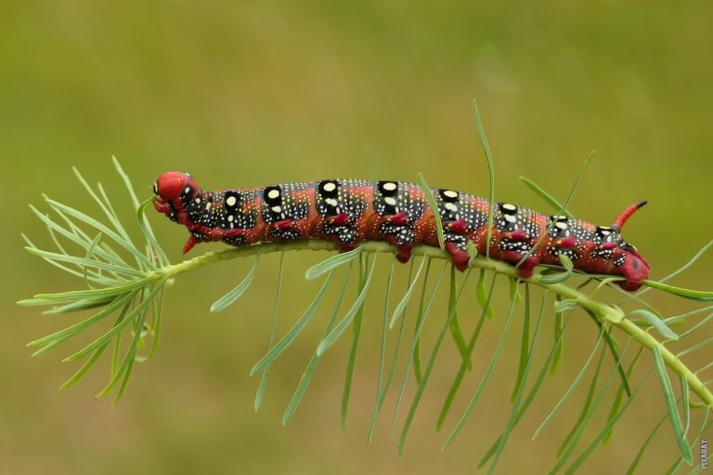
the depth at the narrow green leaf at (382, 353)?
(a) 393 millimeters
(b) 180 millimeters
(b)

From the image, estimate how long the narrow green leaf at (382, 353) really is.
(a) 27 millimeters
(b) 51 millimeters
(a)

